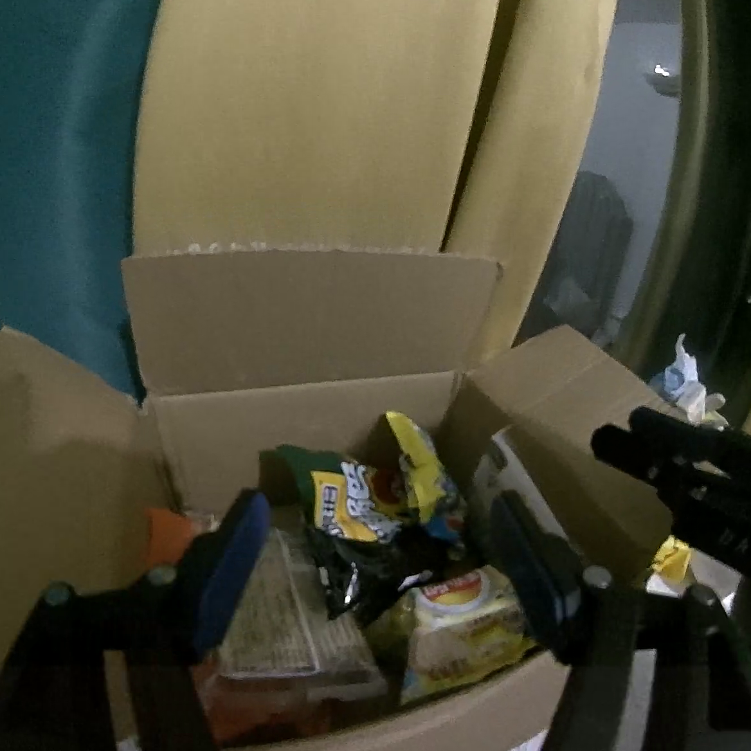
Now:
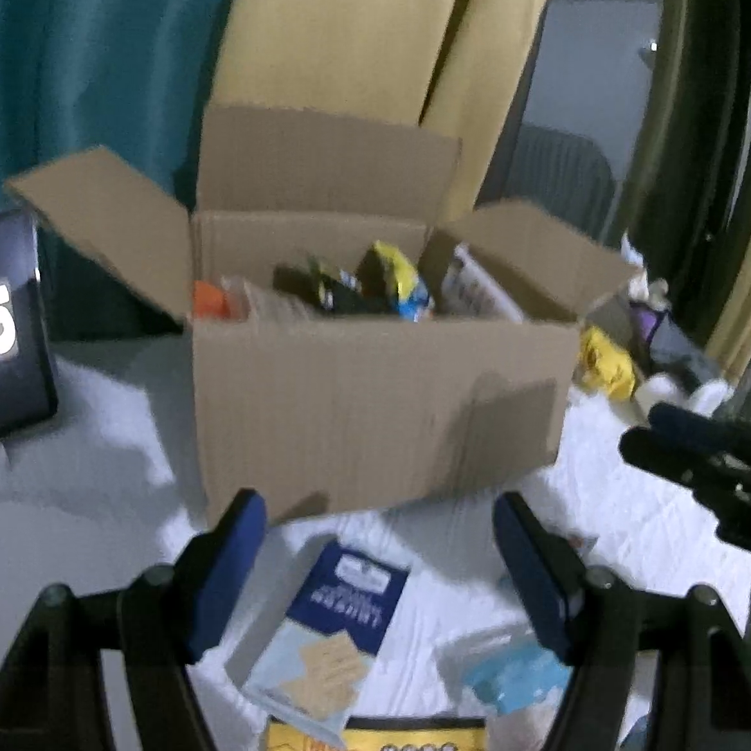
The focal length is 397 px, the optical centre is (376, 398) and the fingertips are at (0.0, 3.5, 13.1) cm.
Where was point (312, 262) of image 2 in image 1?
[304, 460]
